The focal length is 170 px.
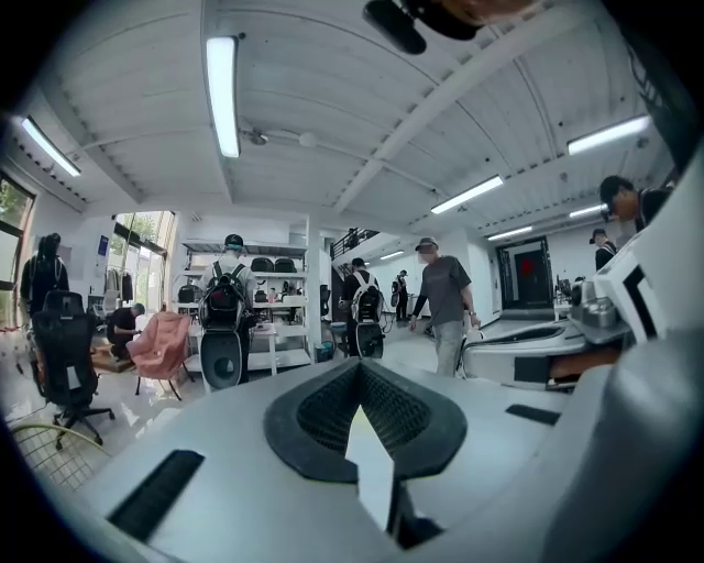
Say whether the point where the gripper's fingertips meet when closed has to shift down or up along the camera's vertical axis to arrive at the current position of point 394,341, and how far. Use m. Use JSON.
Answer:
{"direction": "down", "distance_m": 1.374}

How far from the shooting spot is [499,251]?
4849mm

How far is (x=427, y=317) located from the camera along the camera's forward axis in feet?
15.489

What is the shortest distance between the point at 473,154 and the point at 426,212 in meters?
1.753

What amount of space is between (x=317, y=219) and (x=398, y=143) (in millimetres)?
1935

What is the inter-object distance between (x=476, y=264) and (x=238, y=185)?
562.7 cm

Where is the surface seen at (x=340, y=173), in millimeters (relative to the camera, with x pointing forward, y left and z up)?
(2169, 197, 1547)

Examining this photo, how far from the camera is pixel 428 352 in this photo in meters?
2.816

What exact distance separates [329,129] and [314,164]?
614mm

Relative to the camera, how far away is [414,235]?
4.102 metres

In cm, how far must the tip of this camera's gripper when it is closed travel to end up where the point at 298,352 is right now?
288.9

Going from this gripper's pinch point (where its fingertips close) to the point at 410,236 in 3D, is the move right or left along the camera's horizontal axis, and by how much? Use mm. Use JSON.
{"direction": "right", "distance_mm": 1482}

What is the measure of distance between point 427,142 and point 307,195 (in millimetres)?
2030

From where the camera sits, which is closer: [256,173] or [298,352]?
[256,173]

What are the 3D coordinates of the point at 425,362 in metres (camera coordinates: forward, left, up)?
(2.429, -1.168, -1.371)

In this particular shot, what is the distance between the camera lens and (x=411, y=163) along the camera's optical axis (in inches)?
75.99

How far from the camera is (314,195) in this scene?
2682mm

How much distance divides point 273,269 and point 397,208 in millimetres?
2634

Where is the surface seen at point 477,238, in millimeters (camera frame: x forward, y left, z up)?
(4143, -3651, 1212)

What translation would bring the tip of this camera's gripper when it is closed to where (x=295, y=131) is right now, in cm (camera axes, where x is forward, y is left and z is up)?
(128.4, 64.8, 167.1)

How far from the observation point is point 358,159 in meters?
1.916

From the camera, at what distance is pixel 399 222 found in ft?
12.725

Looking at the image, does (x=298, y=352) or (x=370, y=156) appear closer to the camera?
(x=370, y=156)

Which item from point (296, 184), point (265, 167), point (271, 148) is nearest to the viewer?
point (271, 148)

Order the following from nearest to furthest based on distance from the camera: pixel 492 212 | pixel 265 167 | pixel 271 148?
pixel 271 148 → pixel 265 167 → pixel 492 212

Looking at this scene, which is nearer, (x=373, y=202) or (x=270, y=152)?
(x=270, y=152)

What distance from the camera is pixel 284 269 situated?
7.555 ft
